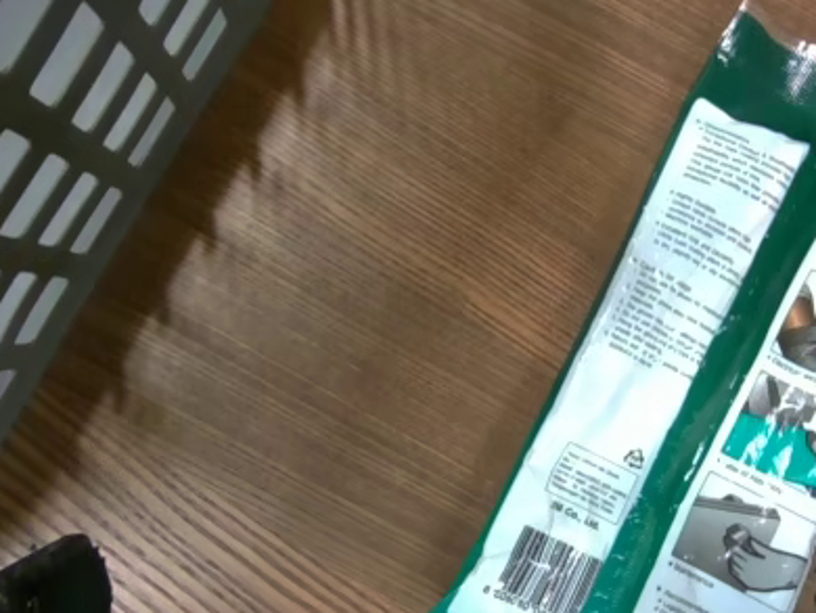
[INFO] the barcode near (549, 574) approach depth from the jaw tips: 12.8 cm.
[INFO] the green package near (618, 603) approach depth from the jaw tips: 12.4 cm.
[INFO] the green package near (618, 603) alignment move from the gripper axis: Right by 6.1 cm, then down by 14.4 cm.
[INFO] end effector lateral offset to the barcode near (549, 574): Right by 3.3 cm.
